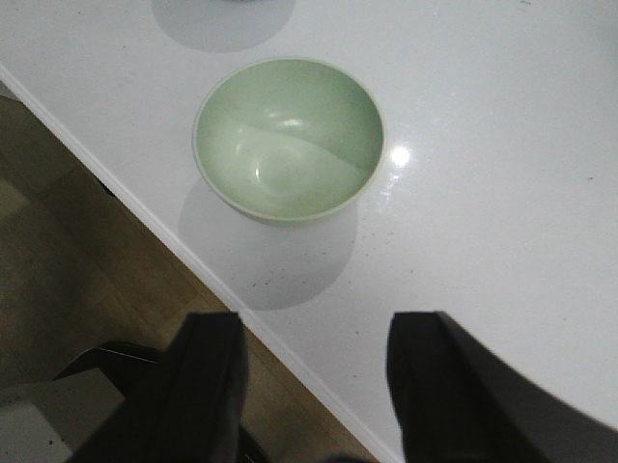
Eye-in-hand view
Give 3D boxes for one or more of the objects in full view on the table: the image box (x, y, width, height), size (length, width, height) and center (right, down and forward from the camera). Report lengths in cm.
1. light green bowl: [193, 59, 190, 163], [12.5, 10.6, 6.1], [-1.6, -6.4, 35.5] cm

